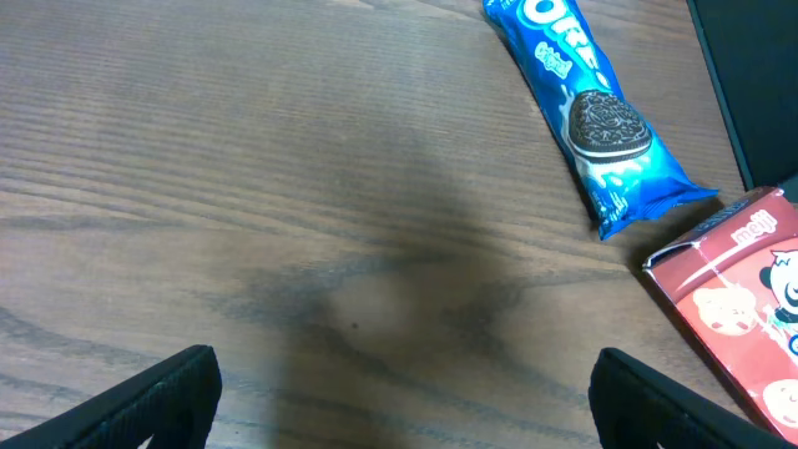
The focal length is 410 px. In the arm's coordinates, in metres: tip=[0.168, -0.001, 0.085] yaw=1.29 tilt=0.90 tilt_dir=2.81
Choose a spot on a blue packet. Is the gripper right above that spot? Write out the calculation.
Blue packet: at (636, 181)
Going straight down, the gripper lands at: (385, 391)
Gap right in the image ~ 0.120 m
Gap up in the image ~ 0.095 m
Image right, in the arm's axes = (cos(yaw), sin(yaw)) = (cos(1.29), sin(1.29)) = (0.277, 0.961)
Image up, in the arm's axes = (-sin(yaw), cos(yaw)) = (-0.961, 0.277)
Move = gap right * image right + gap up * image up = 0.120 * (0.277, 0.961) + 0.095 * (-0.961, 0.277) = (-0.058, 0.142) m
Target = tip + move = (0.168, -0.001) + (-0.058, 0.142) = (0.110, 0.141) m
Length of the move = sqrt((-0.058)**2 + 0.142**2) = 0.153 m
Lined up (within 0.02 m)? 0.153 >= 0.02, so no
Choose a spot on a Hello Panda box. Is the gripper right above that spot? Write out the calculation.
Hello Panda box: at (725, 272)
Going straight down, the gripper lands at: (385, 391)
Gap right in the image ~ 0.147 m
Gap up in the image ~ 0.047 m
Image right, in the arm's axes = (cos(yaw), sin(yaw)) = (cos(1.29), sin(1.29)) = (0.277, 0.961)
Image up, in the arm's axes = (-sin(yaw), cos(yaw)) = (-0.961, 0.277)
Move = gap right * image right + gap up * image up = 0.147 * (0.277, 0.961) + 0.047 * (-0.961, 0.277) = (-0.004, 0.154) m
Target = tip + move = (0.168, -0.001) + (-0.004, 0.154) = (0.164, 0.153) m
Length of the move = sqrt((-0.004)**2 + 0.154**2) = 0.154 m
Lined up (within 0.02 m)? 0.154 >= 0.02, so no
